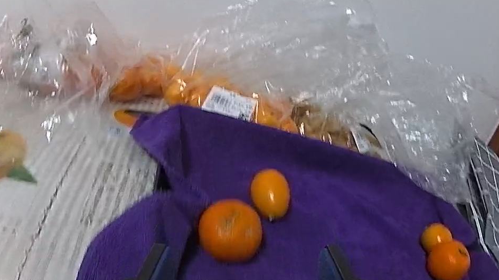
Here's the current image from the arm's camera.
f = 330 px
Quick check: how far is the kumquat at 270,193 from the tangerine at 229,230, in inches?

2.5

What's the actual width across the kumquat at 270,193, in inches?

1.3

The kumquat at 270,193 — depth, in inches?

9.8

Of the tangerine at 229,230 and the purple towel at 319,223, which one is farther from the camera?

purple towel

